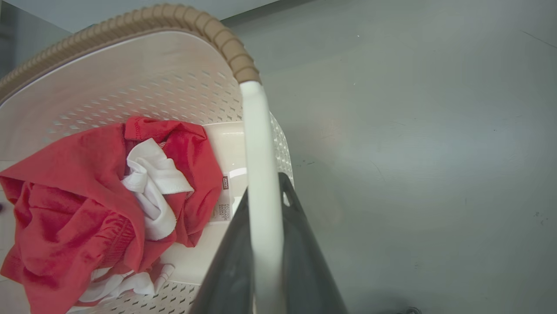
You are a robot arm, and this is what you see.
the white garment @ (152, 187) camera distance (inches):
7.4
the spot at pixel (277, 12) camera distance (inches):
16.6
the spot at pixel (237, 149) camera distance (inches):
9.6
the spot at pixel (505, 54) camera distance (inches):
11.4
the spot at pixel (387, 216) camera distance (inches):
13.0
